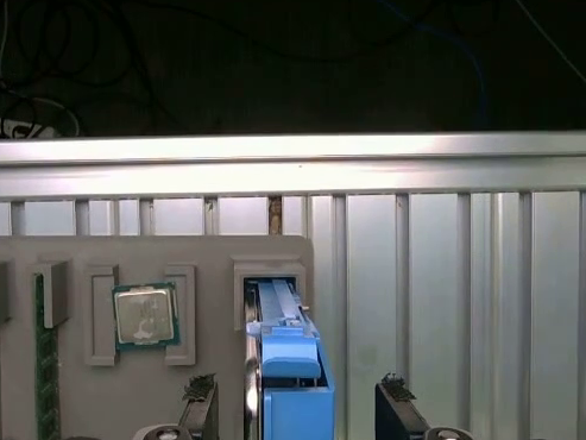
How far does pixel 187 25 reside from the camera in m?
1.07

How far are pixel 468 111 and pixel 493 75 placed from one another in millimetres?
105

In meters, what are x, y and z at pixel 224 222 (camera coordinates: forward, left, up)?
(0.289, 0.043, -0.002)

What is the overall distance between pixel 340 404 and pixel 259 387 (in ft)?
0.59

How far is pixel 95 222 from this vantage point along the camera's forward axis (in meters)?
0.28

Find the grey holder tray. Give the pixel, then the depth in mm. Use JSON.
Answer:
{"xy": [74, 265], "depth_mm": 273}

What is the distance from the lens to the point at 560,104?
1.17m

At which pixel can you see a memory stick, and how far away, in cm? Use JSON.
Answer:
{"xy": [41, 368], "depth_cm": 25.3}

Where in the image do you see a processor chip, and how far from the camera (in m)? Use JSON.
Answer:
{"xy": [145, 314], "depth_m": 0.268}

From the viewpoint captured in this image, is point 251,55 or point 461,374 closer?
point 461,374

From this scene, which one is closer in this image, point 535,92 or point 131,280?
point 131,280

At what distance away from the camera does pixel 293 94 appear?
3.615ft

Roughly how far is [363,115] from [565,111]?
49.8 cm

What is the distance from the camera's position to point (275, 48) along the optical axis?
3.577 feet

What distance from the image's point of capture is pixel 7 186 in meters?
0.28

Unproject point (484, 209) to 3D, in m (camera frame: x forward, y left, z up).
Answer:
(0.305, -0.121, 0.006)

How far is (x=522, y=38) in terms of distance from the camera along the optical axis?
1151mm

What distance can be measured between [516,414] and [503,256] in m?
0.10

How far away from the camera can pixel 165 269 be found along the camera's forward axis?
0.893ft
